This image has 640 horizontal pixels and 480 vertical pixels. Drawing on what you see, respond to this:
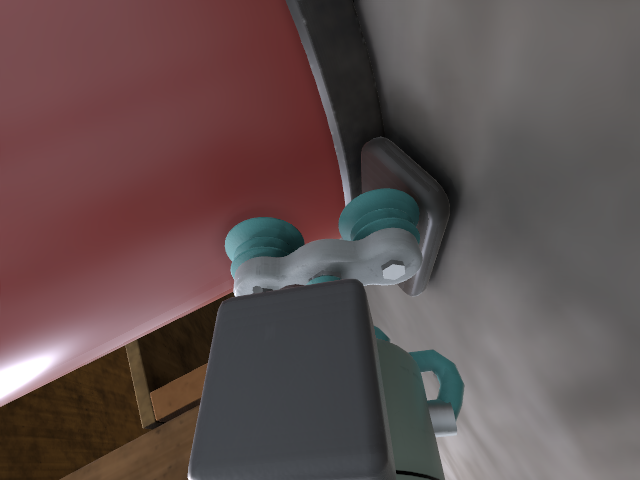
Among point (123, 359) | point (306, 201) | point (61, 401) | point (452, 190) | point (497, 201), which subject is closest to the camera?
point (497, 201)

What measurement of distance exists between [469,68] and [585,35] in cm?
3.7

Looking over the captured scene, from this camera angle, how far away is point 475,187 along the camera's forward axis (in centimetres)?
13.4

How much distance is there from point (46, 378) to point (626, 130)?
0.888ft

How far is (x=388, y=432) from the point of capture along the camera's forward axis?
0.066m

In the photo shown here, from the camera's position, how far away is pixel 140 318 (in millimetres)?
198

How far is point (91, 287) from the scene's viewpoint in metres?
0.165

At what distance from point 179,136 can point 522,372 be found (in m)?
0.174

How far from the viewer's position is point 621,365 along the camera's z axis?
0.354 feet

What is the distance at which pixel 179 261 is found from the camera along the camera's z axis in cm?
17.7

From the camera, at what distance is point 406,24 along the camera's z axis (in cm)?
12.8

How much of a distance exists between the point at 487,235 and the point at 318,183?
80 millimetres

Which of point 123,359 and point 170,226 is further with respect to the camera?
point 123,359

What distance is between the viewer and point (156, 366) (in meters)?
0.549

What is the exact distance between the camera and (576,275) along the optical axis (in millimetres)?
108

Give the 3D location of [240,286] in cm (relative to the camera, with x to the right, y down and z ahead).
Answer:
(-2.9, 1.7, 13.5)

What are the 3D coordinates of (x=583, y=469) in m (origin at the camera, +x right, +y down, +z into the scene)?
(0.107, 0.094, 0.153)

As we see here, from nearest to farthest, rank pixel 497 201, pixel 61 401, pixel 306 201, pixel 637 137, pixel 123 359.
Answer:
1. pixel 637 137
2. pixel 497 201
3. pixel 306 201
4. pixel 61 401
5. pixel 123 359

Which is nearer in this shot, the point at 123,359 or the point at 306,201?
the point at 306,201

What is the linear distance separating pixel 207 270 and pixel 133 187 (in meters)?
0.058

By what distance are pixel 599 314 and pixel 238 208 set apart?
138 mm

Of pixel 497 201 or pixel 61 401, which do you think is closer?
pixel 497 201

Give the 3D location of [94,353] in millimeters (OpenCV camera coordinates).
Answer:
(-126, 63, 210)
